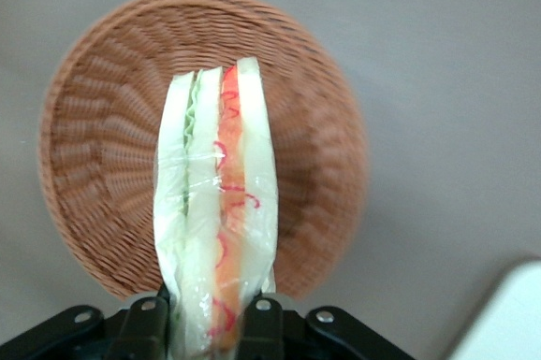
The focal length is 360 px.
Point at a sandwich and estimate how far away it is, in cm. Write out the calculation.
Location: (215, 212)
Opposite edges: (153, 218), (277, 218)
Span in pixels = 277 - 153 = 124 px
Physical span ≈ 4.6 cm
Depth = focal length × physical span / span in pixels = 360 × 4.6 / 124 = 13.4 cm
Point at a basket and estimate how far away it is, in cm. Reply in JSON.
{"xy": [102, 165], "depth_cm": 37.1}
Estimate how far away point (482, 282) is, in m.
0.334
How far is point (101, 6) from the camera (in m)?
0.360
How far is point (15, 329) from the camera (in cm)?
44.1
